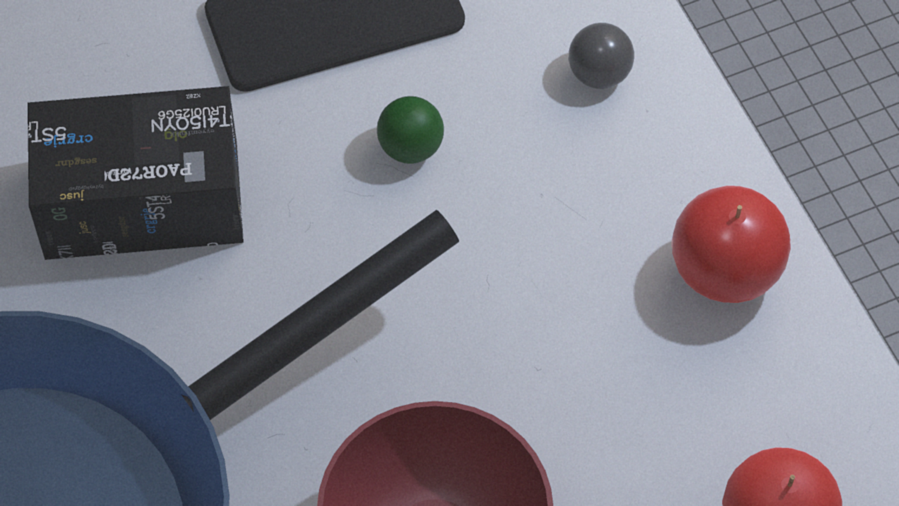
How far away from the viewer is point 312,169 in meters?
1.322

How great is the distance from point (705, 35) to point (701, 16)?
0.025 meters

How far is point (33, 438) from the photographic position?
122.9cm

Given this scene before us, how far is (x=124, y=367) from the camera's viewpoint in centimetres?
122.1

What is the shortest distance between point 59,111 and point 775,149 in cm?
116.6

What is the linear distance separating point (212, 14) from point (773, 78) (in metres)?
1.084

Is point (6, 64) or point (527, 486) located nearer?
point (527, 486)

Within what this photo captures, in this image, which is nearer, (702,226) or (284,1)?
(702,226)

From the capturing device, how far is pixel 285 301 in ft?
4.192

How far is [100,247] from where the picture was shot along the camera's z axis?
4.211 feet

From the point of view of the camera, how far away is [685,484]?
1.223 m

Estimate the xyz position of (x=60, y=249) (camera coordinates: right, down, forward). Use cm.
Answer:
(-22.3, -0.2, 128.1)

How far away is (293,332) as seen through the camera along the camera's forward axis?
1.205 meters

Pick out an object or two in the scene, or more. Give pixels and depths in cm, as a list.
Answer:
- box [134,173]: 124.7 cm

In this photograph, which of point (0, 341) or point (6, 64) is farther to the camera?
point (6, 64)

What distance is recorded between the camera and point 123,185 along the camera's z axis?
4.079ft

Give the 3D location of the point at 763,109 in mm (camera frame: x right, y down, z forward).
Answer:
(327, -149, 2316)

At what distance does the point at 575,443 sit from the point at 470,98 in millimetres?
236
